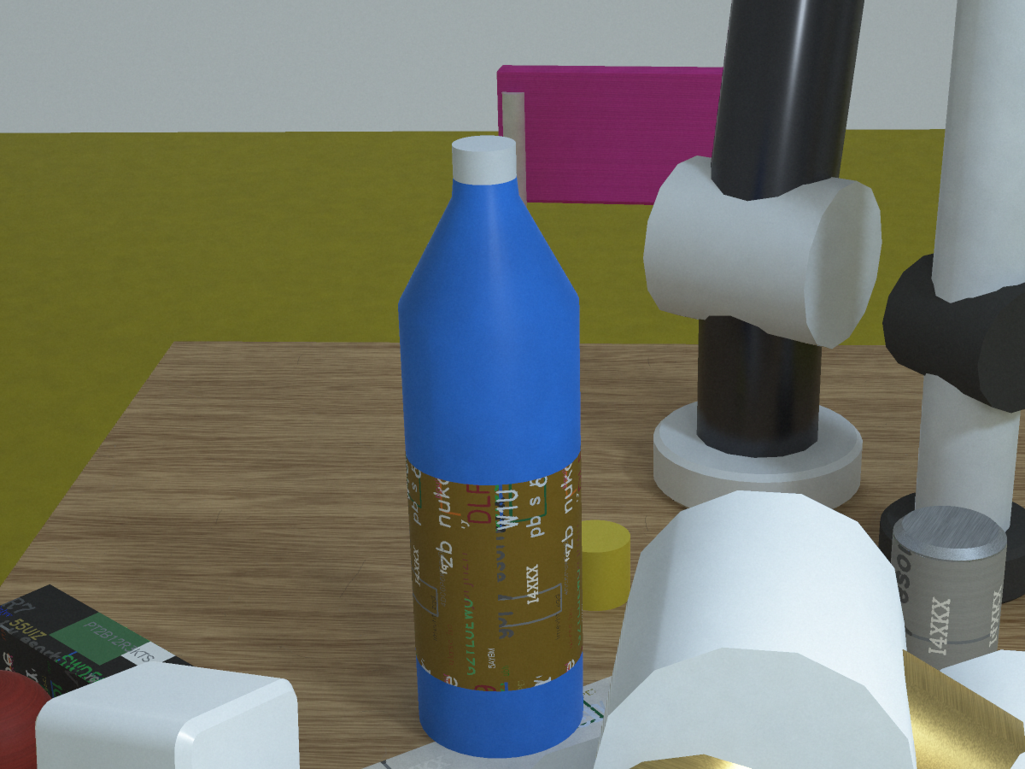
Q: Depth of pixel <77, 149> minus depth of the cylinder at <605, 565>? Use a full sentence.
A: Seen from the camera, pixel <77, 149> lies further off than the cylinder at <605, 565> by about 419.8 centimeters.
Q: Let me know the depth of the bottle at <494, 469>. Use a full sentence.
A: The camera is separated from the bottle at <494, 469> by 83.9 centimeters.
Q: Report the depth value at pixel <473, 500>. Use a full sentence.
A: The camera is separated from pixel <473, 500> by 84.6 centimeters.
